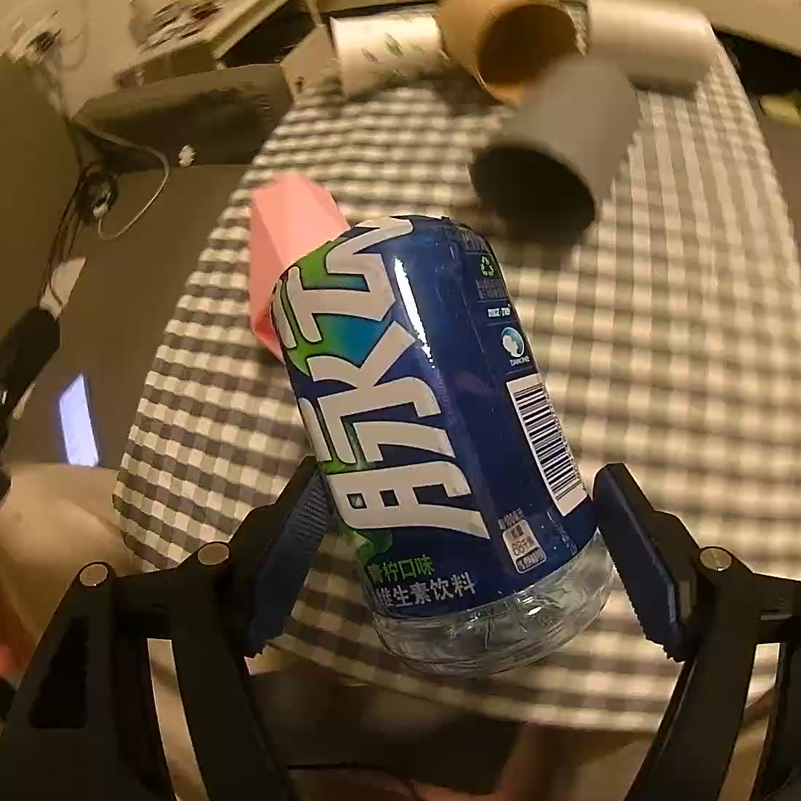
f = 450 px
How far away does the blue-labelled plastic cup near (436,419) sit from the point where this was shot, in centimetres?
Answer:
9.1
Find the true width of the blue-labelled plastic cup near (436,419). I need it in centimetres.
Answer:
5.7
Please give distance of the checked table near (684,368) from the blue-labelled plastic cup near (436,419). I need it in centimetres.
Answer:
15.9
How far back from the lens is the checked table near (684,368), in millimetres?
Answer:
202
